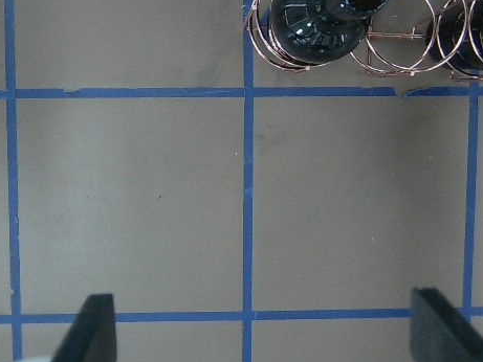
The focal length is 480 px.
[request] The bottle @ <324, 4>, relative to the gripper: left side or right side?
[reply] Right
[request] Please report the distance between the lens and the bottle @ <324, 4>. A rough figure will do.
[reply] About 29 centimeters
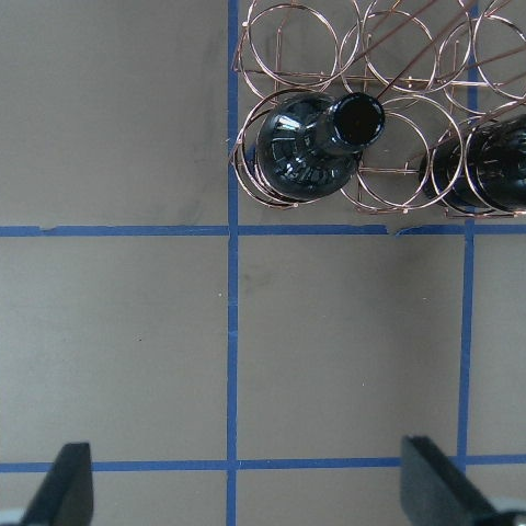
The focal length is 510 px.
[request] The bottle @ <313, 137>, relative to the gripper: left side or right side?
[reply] Right
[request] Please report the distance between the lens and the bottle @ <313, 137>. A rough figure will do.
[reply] About 29 centimeters
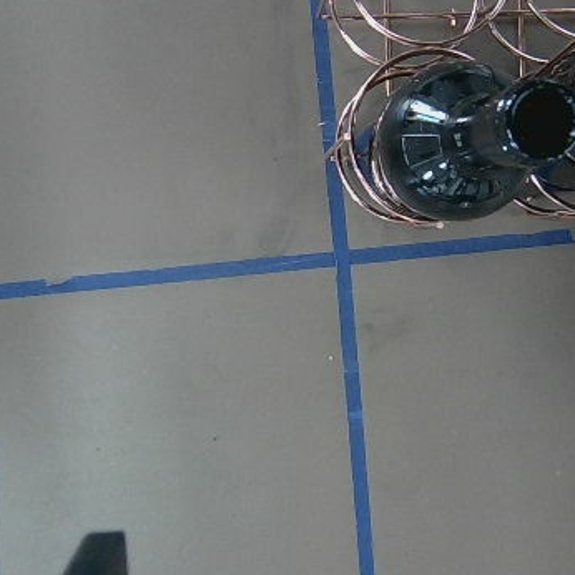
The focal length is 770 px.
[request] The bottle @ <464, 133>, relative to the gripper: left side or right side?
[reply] Right
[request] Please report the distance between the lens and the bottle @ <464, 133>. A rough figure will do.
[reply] About 30 centimeters
